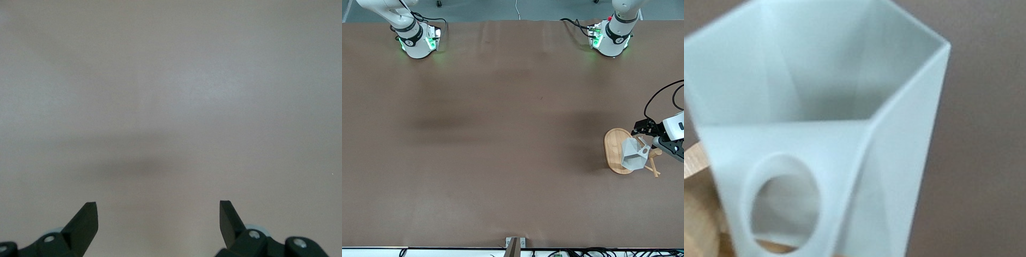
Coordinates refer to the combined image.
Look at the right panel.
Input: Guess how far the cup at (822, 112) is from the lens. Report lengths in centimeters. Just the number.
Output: 18.1
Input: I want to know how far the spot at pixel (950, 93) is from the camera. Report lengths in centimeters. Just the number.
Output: 40.9
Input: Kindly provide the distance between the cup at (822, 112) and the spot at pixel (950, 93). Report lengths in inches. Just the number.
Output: 9.8
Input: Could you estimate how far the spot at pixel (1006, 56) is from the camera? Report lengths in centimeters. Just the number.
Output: 42.1
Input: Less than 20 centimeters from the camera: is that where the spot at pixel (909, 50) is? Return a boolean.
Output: true
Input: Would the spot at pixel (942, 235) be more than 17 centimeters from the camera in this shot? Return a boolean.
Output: true
